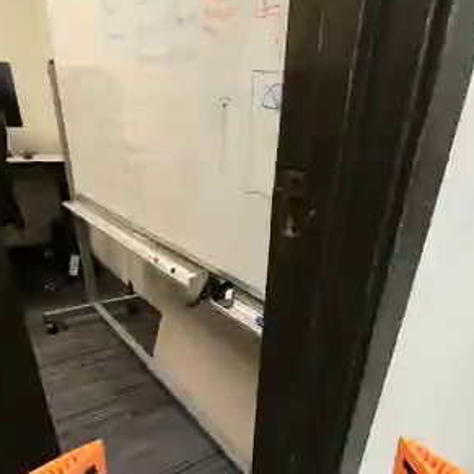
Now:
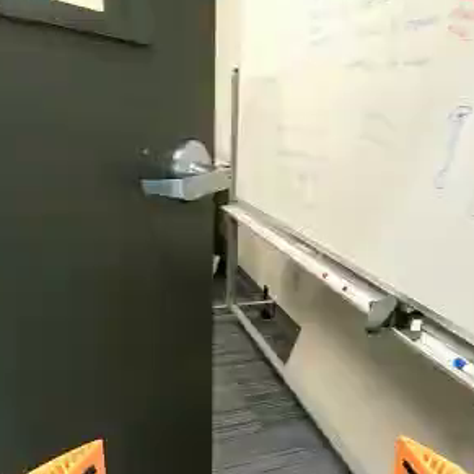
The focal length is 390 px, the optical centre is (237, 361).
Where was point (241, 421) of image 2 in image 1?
[113, 413]
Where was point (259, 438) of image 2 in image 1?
[130, 427]
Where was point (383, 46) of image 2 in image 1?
[161, 42]
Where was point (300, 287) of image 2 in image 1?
[156, 278]
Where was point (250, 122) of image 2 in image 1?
[74, 115]
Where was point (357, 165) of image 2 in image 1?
[164, 153]
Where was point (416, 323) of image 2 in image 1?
[228, 292]
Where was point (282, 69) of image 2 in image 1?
[91, 61]
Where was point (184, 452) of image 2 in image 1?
[20, 445]
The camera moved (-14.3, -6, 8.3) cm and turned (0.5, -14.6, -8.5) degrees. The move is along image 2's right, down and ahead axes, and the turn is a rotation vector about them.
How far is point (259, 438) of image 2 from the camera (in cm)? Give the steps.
Same point in image 1: (130, 427)
Lens distortion: small
Corrected for the turn = (130, 427) rotated by (-0.5, 14.6, 8.5) degrees = (223, 419)
Shift in x = 223 - 259 = -36 px
Pixels from centre = 223 - 237 = -14 px
Depth = (focal length × move right - pixels from centre × move ahead) / shift = (390 × (-14.3) - (-14) × 8.3) / (-36) = (-5577 - (-116.2)) / (-36) = -5460.8 / (-36) = 151.7 cm
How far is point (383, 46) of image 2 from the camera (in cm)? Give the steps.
Same point in image 1: (161, 42)
Lens distortion: small
Corrected for the turn = (161, 42) rotated by (-0.5, 14.6, 8.5) degrees = (308, 48)
Shift in x = 308 - 383 = -75 px
Pixels from centre = 308 - 237 = 71 px
Depth = (focal length × move right - pixels from centre × move ahead) / shift = (390 × (-14.3) - 71 × 8.3) / (-75) = (-5577 - 589.3) / (-75) = -6166.3 / (-75) = 82.2 cm
